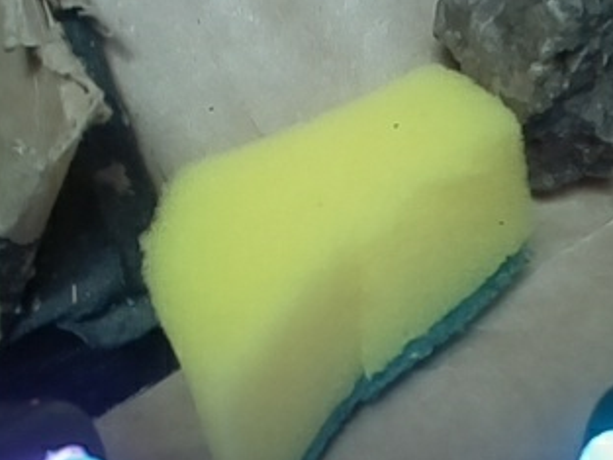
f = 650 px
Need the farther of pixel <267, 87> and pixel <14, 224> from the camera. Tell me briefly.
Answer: Pixel <267, 87>, by depth.
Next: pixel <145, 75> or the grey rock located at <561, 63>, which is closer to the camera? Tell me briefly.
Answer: Looks like the grey rock located at <561, 63>.
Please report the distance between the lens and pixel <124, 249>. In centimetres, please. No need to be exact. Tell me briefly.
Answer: 11 centimeters.
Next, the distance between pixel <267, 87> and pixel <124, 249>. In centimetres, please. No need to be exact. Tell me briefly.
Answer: It's about 4 centimeters.
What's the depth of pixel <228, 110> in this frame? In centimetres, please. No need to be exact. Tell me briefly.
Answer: Estimated at 11 centimeters.
